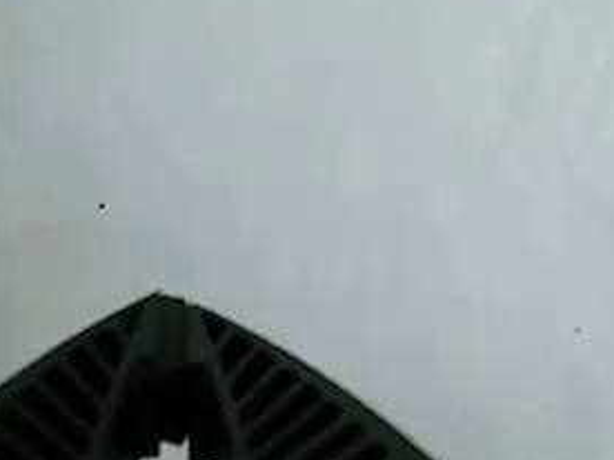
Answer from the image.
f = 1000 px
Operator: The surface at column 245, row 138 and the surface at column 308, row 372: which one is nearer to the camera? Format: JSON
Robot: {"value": "surface at column 308, row 372"}
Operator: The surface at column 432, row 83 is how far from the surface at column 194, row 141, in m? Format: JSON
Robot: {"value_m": 0.039}
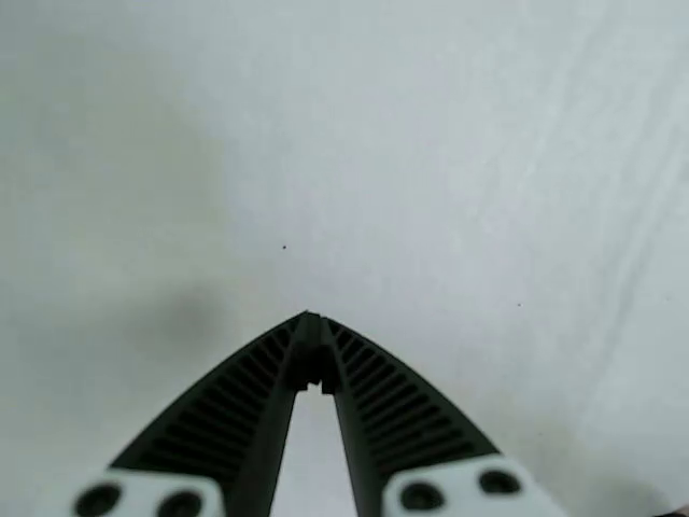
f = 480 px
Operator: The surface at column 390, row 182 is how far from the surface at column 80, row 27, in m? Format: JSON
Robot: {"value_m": 0.100}
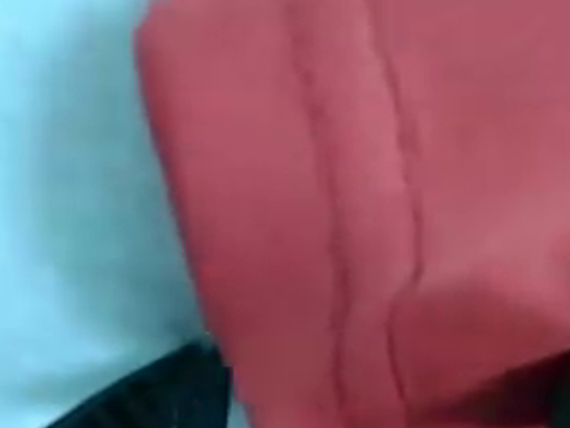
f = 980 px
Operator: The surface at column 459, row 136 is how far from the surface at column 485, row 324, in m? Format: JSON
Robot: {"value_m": 0.024}
